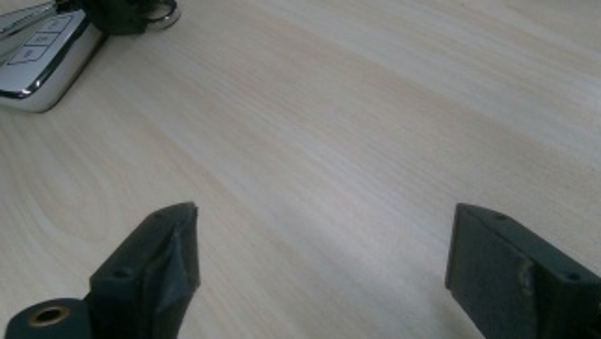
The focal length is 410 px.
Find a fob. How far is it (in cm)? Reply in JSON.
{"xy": [32, 79], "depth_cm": 20.4}
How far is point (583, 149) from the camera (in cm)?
13.1
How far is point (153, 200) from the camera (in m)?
0.166
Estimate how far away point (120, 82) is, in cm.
20.9
